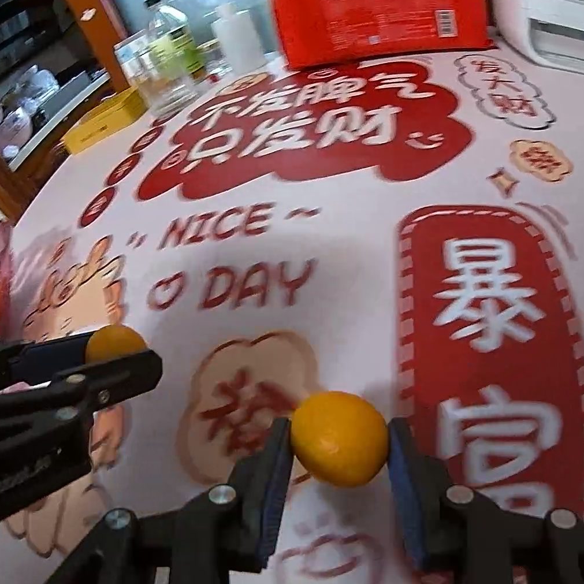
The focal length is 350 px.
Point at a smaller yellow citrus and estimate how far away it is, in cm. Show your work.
Location: (339, 436)
Edge pixels: (291, 439), (387, 439)
Apparent span = 387 - 291 = 96 px
Actual span: about 3.1 cm
Distance from the camera = focal length * actual span / apparent span = 350 * 3.1 / 96 = 11.3 cm
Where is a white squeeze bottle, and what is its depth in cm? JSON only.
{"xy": [243, 48], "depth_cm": 39.0}
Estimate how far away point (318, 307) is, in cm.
18.5
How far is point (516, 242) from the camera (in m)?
0.181
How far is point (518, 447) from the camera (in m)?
0.132
